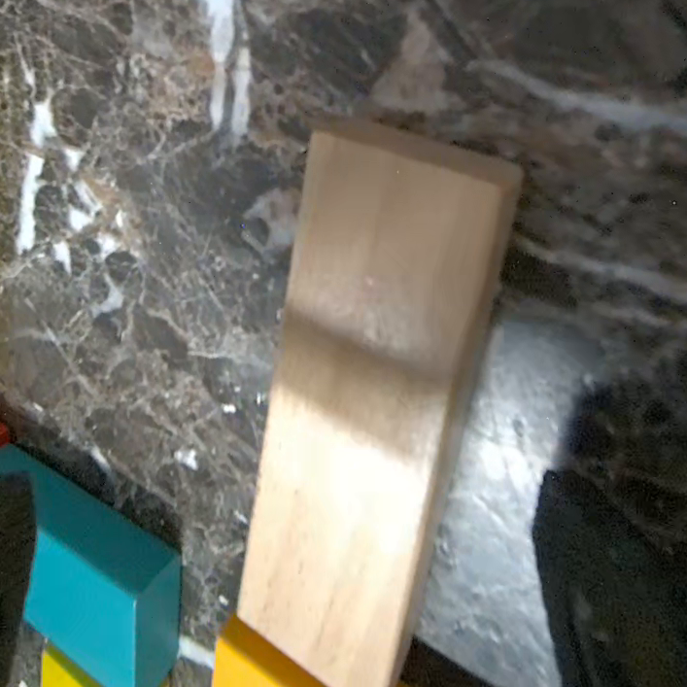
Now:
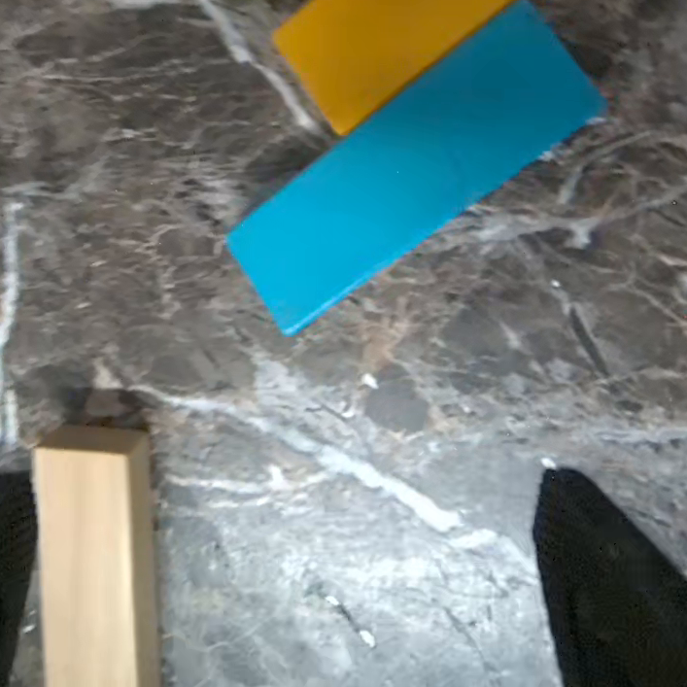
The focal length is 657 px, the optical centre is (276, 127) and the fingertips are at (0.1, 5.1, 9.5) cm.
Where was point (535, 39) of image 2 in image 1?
out of view
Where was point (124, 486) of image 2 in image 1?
[485, 227]
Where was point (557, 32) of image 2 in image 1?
out of view
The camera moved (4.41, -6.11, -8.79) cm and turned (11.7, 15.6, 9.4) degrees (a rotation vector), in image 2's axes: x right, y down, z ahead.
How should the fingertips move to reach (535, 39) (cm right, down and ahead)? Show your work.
Match in image 1: out of view, so can't triangulate
Depth ≈ 14.7 cm
Right of the camera ≈ 5.8 cm
Down from the camera ≈ -1.8 cm
Offset = (right, down, depth) - fingertips = (5.8, -1.8, 14.7) - (0.1, 5.1, 9.5) = (5.7, -6.9, 5.2) cm
Between the fingers? no
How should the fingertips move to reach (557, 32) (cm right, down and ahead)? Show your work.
Match in image 1: out of view, so can't triangulate
Depth ≈ 15.9 cm
Right of the camera = (x - centre x) × depth / focal length = (557 - 276) × 15.9 / 657 = 6.8 cm
Down from the camera = (y - centre y) × depth / focal length = (32 - 127) × 15.9 / 657 = -2.3 cm
Offset = (right, down, depth) - fingertips = (6.8, -2.3, 15.9) - (0.1, 5.1, 9.5) = (6.7, -7.4, 6.4) cm
Between the fingers? no
